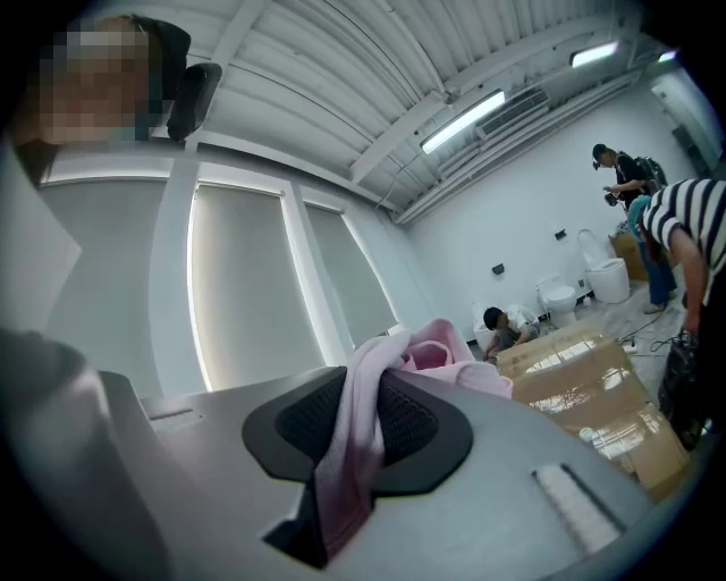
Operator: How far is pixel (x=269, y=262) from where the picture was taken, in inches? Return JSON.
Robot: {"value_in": 45.4}
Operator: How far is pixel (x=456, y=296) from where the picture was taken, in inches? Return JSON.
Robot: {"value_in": 102.3}
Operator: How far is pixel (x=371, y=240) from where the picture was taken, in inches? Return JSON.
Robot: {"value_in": 76.7}
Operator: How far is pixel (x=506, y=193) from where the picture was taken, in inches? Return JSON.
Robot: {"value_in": 75.1}
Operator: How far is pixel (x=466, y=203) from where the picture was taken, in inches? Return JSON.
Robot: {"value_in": 91.7}
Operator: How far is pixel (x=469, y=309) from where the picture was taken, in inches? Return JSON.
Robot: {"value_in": 97.6}
